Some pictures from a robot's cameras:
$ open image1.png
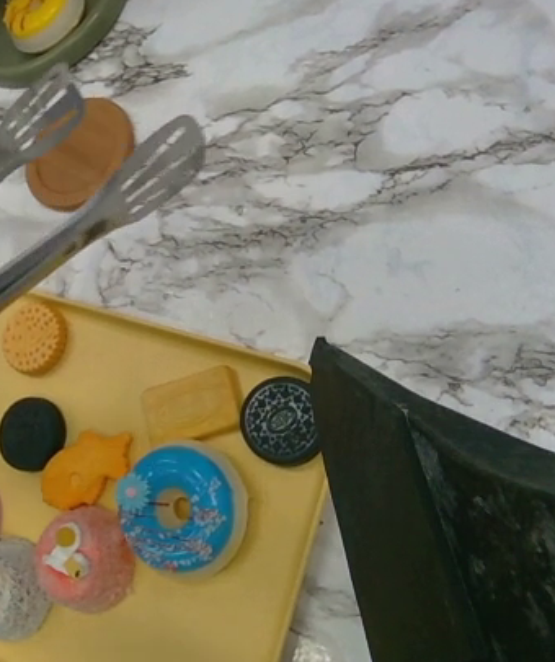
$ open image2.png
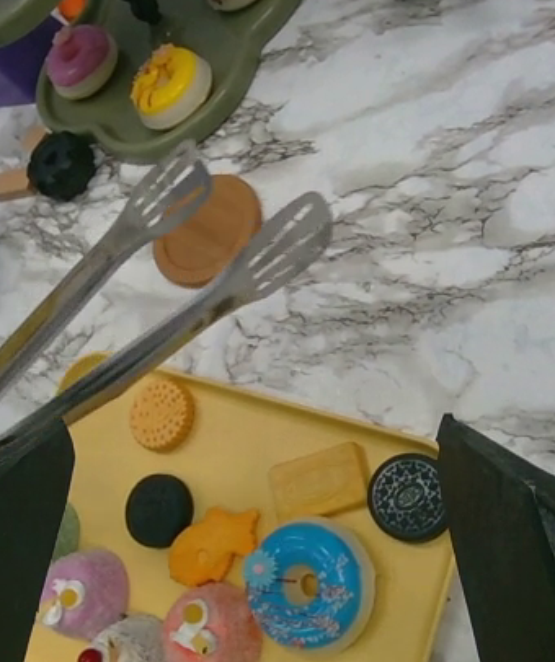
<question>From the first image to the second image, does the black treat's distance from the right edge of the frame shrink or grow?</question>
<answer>shrink</answer>
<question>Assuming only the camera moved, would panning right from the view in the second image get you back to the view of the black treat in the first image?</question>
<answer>yes</answer>
